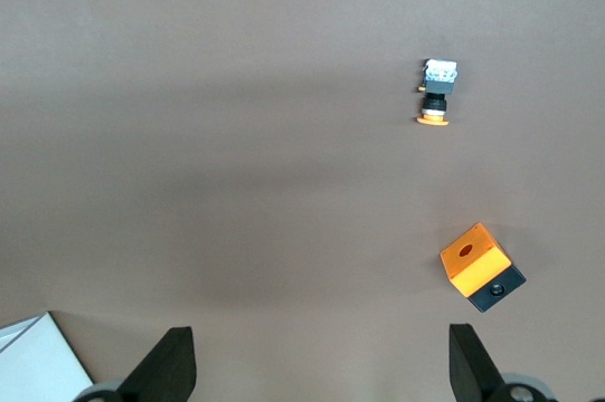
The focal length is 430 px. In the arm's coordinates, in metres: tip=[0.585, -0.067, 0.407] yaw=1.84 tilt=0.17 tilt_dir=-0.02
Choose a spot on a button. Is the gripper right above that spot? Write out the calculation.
Button: pixel (436, 95)
Spot straight below the gripper: (354, 134)
Offset right in the picture ≈ 0.101 m
Offset up in the picture ≈ 0.050 m
Picture right, in the arm's axes = (cos(yaw), sin(yaw)) = (cos(1.84), sin(1.84)) = (-0.266, 0.964)
Picture up, in the arm's axes = (-sin(yaw), cos(yaw)) = (-0.964, -0.266)
Move = offset right × picture right + offset up × picture up = 0.101 × (-0.266, 0.964) + 0.050 × (-0.964, -0.266) = (-0.075, 0.084) m
New position = tip + move = (0.585, -0.067) + (-0.075, 0.084) = (0.510, 0.017) m
Length of the move = √((-0.075)² + 0.084²) = 0.113 m
Lined up (within 0.02 m)? 0.113 ≥ 0.02, so no
